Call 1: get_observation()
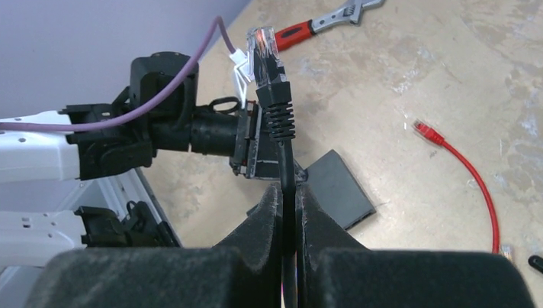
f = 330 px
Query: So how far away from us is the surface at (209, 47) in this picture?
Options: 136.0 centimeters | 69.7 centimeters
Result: 69.7 centimeters
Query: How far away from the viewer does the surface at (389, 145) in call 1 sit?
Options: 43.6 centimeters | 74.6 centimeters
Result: 43.6 centimeters
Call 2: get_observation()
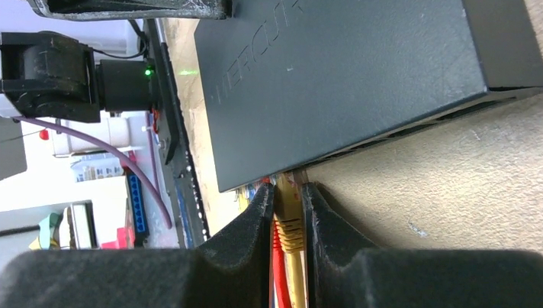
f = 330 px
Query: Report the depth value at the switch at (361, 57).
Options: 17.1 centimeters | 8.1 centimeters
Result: 8.1 centimeters
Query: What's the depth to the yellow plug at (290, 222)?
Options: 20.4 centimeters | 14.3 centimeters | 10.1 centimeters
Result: 14.3 centimeters
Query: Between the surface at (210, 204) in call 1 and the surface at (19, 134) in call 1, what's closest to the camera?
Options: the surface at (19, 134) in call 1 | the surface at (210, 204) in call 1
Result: the surface at (19, 134) in call 1
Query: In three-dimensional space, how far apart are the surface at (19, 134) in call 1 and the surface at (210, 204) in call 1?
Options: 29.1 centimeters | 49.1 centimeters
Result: 29.1 centimeters
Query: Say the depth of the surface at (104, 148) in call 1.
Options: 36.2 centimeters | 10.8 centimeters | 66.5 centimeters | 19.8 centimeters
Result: 36.2 centimeters
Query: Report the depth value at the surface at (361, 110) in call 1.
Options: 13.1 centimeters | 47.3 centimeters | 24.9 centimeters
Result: 47.3 centimeters
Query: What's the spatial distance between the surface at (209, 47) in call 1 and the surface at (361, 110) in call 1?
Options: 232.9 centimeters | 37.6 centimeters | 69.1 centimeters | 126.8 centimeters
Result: 37.6 centimeters
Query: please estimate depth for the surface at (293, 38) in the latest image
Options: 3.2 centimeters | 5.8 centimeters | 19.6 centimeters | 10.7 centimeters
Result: 10.7 centimeters
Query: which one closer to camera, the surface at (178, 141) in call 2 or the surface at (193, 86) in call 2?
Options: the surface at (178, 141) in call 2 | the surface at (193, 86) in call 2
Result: the surface at (193, 86) in call 2
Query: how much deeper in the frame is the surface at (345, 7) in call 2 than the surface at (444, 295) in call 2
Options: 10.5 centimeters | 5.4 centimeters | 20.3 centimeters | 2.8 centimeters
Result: 5.4 centimeters
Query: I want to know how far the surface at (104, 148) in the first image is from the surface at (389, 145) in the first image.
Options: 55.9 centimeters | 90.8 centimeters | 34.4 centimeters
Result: 34.4 centimeters
